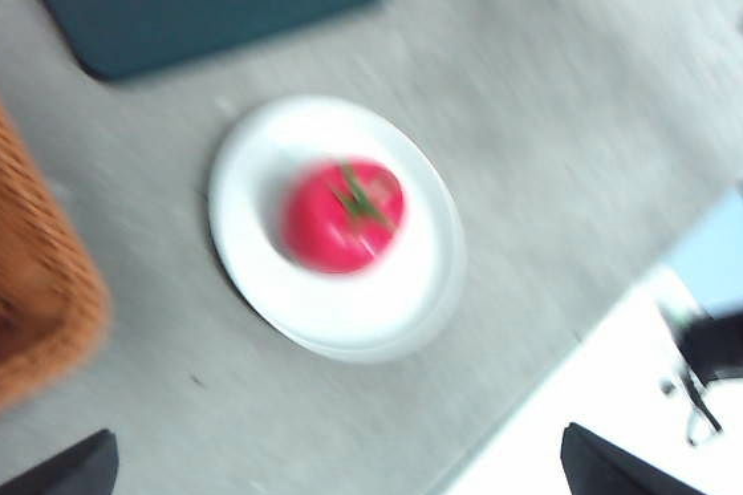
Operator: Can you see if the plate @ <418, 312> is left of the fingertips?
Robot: no
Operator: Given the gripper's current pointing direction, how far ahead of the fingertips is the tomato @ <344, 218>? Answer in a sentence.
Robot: The approach-axis offset between the TCP and the tomato @ <344, 218> is 24.8 cm.
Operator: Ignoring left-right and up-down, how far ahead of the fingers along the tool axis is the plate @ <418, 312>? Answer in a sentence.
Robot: For the fingertips to be even with the plate @ <418, 312>, the arm must advance 29.3 cm.
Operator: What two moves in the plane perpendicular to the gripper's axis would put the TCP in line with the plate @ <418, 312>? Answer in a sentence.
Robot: The alignment correction needed for the plate @ <418, 312> in the end effector's frame is 5.4 cm right and 8.9 cm down.
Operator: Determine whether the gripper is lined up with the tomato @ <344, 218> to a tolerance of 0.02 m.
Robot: yes
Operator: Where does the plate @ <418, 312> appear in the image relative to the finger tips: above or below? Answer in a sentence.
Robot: The plate @ <418, 312> appears above the finger tips in the image.
